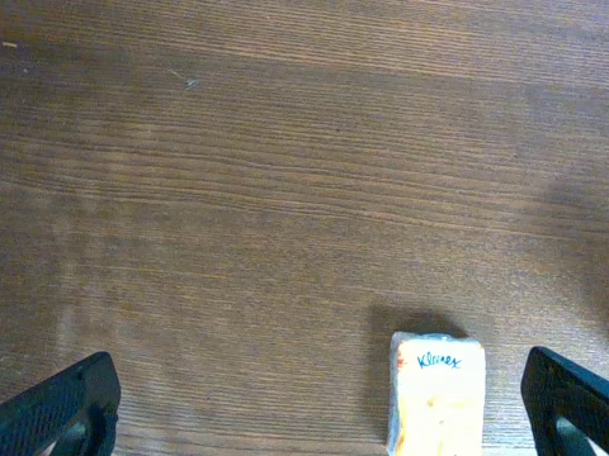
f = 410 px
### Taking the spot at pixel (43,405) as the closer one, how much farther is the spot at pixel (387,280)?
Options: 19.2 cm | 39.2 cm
19.2 cm

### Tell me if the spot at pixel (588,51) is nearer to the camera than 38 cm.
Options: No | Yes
Yes

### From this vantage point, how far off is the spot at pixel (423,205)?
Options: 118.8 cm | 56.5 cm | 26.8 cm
26.8 cm

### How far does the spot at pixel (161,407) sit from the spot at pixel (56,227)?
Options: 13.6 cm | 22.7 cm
13.6 cm

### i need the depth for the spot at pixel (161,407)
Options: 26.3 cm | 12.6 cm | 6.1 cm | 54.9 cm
26.3 cm

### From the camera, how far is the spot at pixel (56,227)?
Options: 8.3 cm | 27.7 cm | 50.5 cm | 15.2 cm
27.7 cm

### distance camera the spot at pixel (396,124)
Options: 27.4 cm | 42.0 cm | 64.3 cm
27.4 cm

